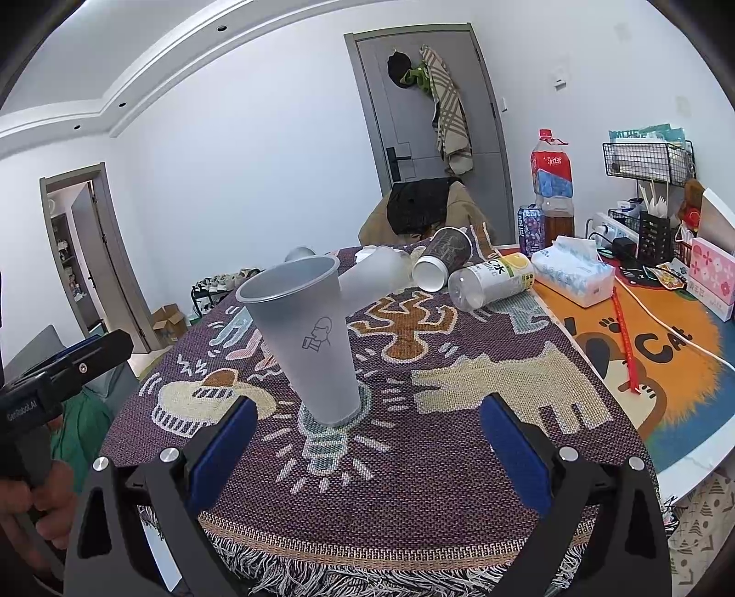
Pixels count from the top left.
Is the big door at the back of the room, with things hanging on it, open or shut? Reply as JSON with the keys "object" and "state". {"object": "door", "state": "shut"}
whether the dark paper cup @ 443,262 is farther from the viewer than the surface at 409,425
Yes or no? Yes.
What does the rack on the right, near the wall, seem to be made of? It seems to be made of black metal wire.
Give the depth of the plastic bottle @ 491,280 relative to the camera. No need to be exact. 0.37 meters.
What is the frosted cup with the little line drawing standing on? A patterned, fringed woven tablecloth
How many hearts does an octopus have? An octopus has three hearts.
distance from camera to the surface at 438,425? No need to be exact. 0.24 meters.
